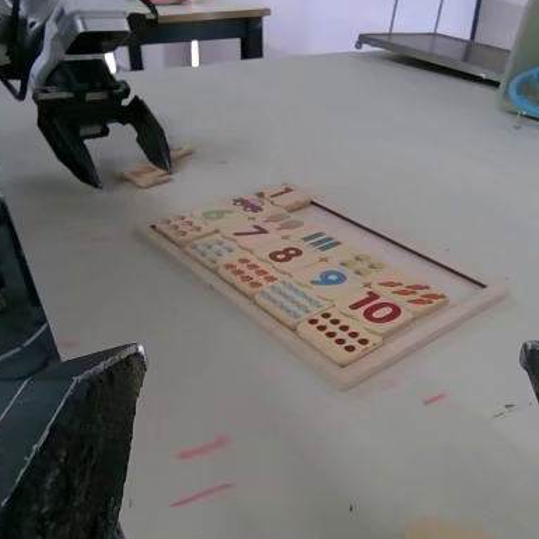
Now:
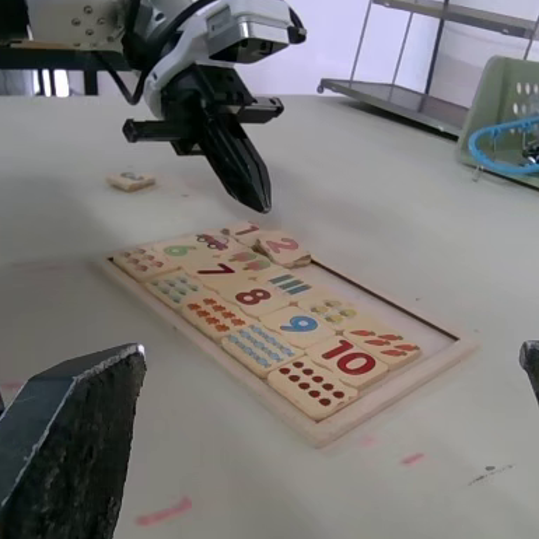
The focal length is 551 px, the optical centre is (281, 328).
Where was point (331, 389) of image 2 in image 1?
[356, 337]
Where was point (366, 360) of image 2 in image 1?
[392, 309]
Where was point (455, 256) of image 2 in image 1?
[490, 206]
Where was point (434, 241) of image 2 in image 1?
[469, 192]
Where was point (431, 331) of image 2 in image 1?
[460, 279]
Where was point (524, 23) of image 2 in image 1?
out of view
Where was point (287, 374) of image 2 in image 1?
[315, 324]
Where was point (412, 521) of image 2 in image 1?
[428, 453]
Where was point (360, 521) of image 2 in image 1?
[379, 454]
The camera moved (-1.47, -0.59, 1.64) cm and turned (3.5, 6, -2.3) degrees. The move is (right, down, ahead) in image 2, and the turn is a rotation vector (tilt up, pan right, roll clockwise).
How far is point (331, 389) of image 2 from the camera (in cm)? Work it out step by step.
Same point in image 1: (356, 337)
Lens distortion: small
With the camera's turn undone = (356, 337) rotated by (-3.5, -6, 2.3) degrees = (297, 372)
Shift in x = 297 - 331 = -34 px
Pixels from centre = 297 - 281 = 16 px
Depth = (focal length * move right - pixels from centre * move ahead) / shift = (551 * (-1.47) - 16 * 1.64) / (-34) = (-809.97 - 26.24) / (-34) = -836.21 / (-34) = 24.6 cm
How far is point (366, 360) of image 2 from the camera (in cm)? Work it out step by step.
Same point in image 1: (392, 309)
Lens distortion: small
With the camera's turn undone = (392, 309) rotated by (-3.5, -6, 2.3) degrees = (333, 346)
Shift in x = 333 - 366 = -33 px
Pixels from centre = 333 - 281 = 52 px
Depth = (focal length * move right - pixels from centre * move ahead) / shift = (551 * (-1.47) - 52 * 1.64) / (-33) = (-809.97 - 85.28) / (-33) = -895.25 / (-33) = 27.1 cm
